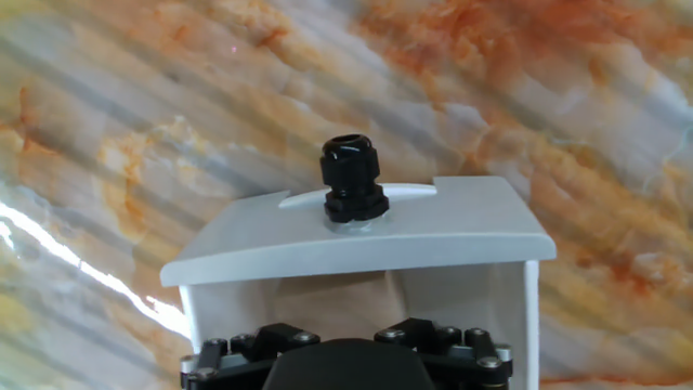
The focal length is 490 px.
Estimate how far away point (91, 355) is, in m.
0.36
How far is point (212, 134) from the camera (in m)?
0.29
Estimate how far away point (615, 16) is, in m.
0.25
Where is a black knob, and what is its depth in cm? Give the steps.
Location: (357, 202)
Opposite edges: (348, 136), (358, 220)
Size in pixels = sqrt((358 - 348)**2 + (220 - 136)**2) = 85 px
Real size ~ 3.6 cm
Distance from the camera = focal length * real size / size in pixels = 490 * 3.6 / 85 = 20.8 cm
